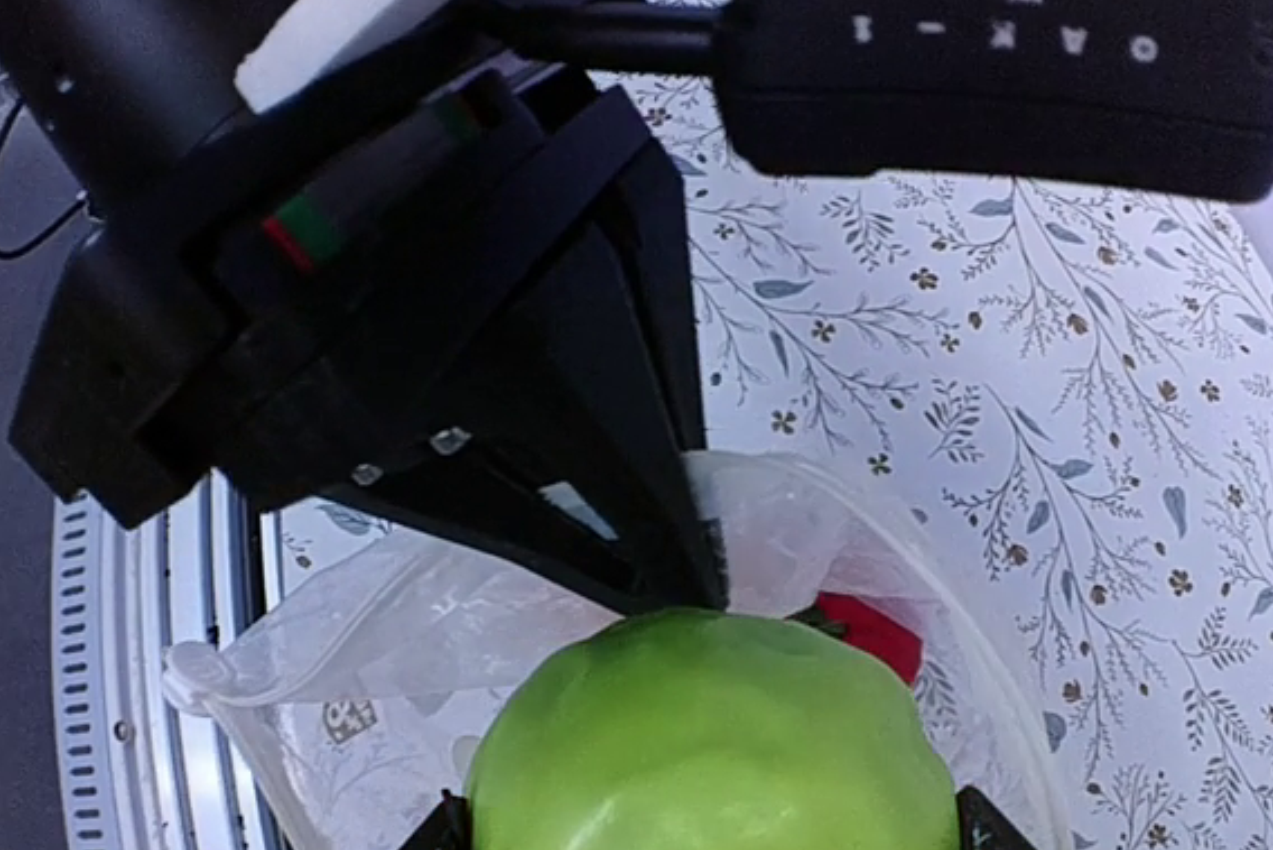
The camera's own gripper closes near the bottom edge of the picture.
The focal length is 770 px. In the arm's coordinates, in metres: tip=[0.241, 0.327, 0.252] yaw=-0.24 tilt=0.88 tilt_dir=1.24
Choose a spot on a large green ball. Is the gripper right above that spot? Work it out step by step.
Large green ball: at (711, 810)
Where the gripper would land: (712, 834)
Error right in the image ≈ -0.002 m
Error up in the image ≈ 0.005 m
Image right, in the arm's axes = (cos(yaw), sin(yaw)) = (cos(-0.24), sin(-0.24)) = (0.971, -0.238)
Image up, in the arm's axes = (-sin(yaw), cos(yaw)) = (0.238, 0.971)
Move = error right * image right + error up * image up = -0.002 * (0.971, -0.238) + 0.005 * (0.238, 0.971) = (-0.001, 0.005) m
New position = tip + move = (0.241, 0.327) + (-0.001, 0.005) = (0.240, 0.332) m
Distance to move = sqrt((-0.001)^2 + 0.005^2) = 0.005 m
Lined up (within 0.02 m)? 0.005 < 0.02, so yes
